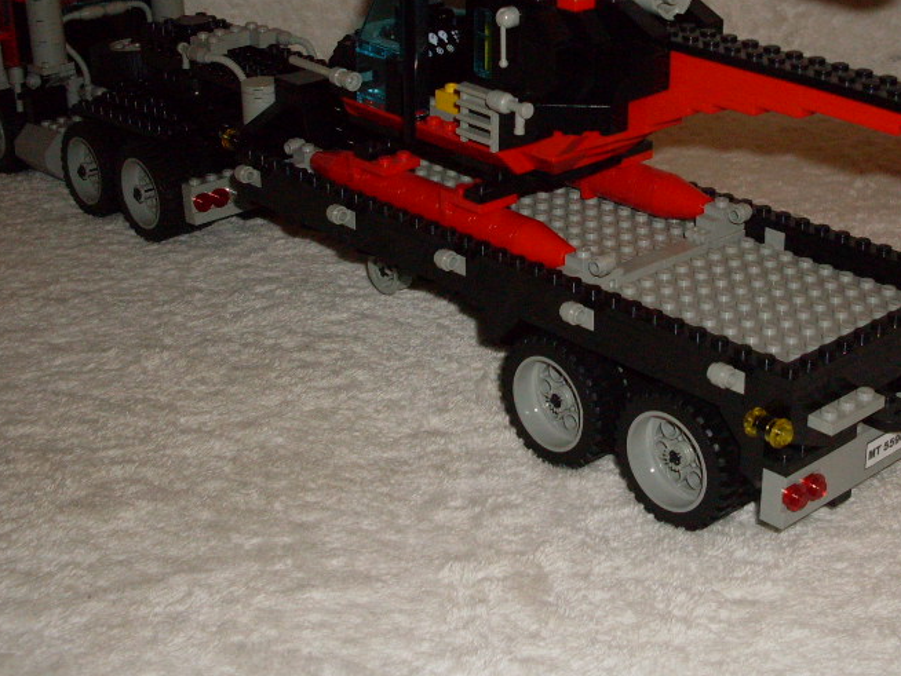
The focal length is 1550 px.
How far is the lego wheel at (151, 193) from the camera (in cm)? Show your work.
Endpoints: (144, 146), (155, 242)
Actual size ≈ 4.0 cm
Size in pixels = √((155 - 144)² + (242 - 146)²) = 97 px
Distance = focal length · actual size / size in pixels = 1550 · 4.0 / 97 = 63.9 cm
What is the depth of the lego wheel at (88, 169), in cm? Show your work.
Endpoints: (85, 121), (91, 216)
Actual size ≈ 4.1 cm
Size in pixels = √((91 - 85)² + (216 - 121)²) = 95 px
Distance = focal length · actual size / size in pixels = 1550 · 4.1 / 95 = 66.9 cm
